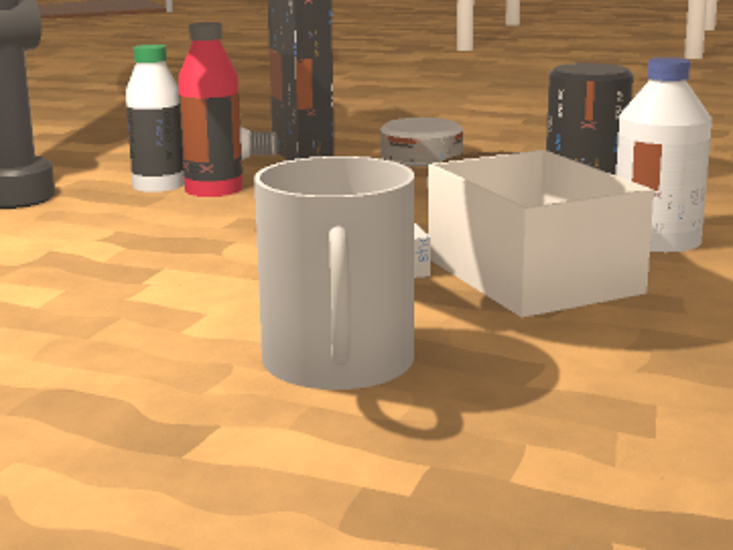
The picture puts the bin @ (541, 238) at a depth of 26.9 inches.
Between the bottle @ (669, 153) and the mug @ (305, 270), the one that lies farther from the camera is the bottle.
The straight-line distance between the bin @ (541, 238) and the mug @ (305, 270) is 7.1 inches.
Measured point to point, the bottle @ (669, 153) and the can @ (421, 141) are 12.5 inches apart.
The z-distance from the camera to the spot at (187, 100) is 37.2 inches.
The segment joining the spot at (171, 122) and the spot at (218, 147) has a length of 2.2 inches.
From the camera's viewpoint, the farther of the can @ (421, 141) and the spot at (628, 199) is the can @ (421, 141).
